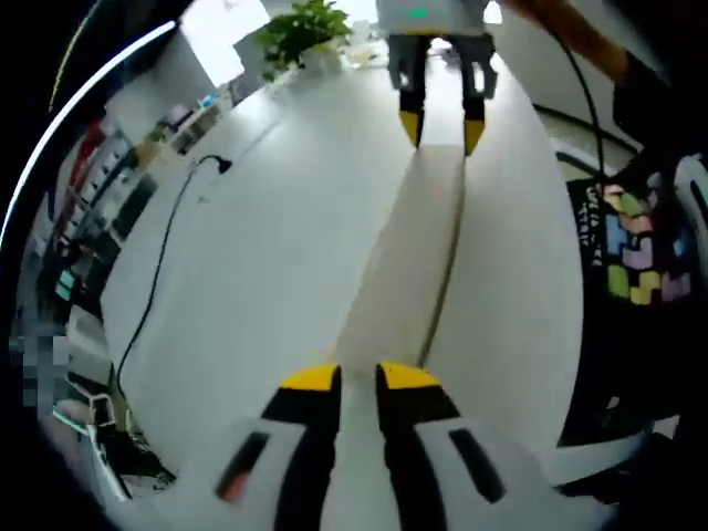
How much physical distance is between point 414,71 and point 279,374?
11.64 inches

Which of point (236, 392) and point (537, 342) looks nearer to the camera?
point (537, 342)

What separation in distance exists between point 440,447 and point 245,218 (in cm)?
33.2

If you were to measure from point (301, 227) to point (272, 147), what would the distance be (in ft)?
0.838

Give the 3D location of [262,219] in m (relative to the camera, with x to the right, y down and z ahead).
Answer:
(-0.129, -0.054, 0.281)

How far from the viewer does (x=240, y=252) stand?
10.36 inches

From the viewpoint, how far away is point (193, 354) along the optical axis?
0.683 feet

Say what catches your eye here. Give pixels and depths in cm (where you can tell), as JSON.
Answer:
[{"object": "case", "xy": [404, 271], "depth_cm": 16.0}, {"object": "potted plant", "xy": [298, 32]}]

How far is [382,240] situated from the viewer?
0.585 ft

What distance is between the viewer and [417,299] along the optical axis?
148 mm

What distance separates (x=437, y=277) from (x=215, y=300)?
0.247 meters

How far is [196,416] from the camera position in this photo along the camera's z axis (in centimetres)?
16.7

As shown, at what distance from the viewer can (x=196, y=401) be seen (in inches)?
6.96

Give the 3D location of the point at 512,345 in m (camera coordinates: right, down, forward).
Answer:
(0.114, 0.064, 0.139)

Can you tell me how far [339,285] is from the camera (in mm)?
203

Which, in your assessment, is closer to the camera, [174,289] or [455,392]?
[455,392]

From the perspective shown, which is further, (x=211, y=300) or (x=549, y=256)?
(x=211, y=300)

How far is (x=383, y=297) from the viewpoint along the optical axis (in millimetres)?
155
